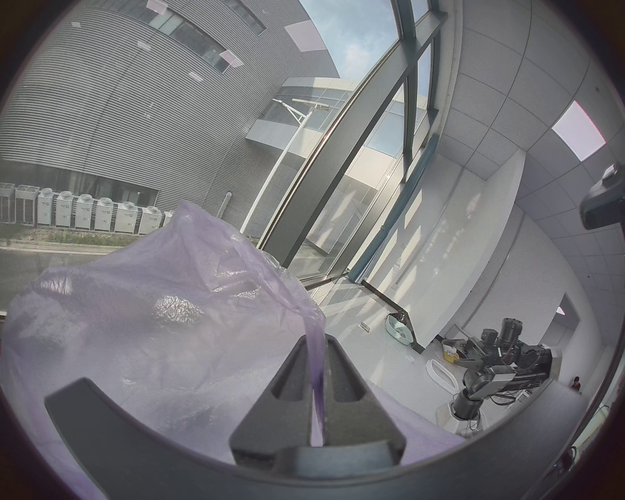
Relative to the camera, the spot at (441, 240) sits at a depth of 239.3 centimeters.
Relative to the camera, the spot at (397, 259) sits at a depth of 277.9 centimeters.
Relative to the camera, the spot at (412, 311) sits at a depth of 251.0 centimeters.
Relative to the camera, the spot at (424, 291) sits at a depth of 245.4 centimeters.
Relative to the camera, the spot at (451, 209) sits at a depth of 231.3 centimeters.
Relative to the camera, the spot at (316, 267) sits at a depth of 172.2 centimeters.
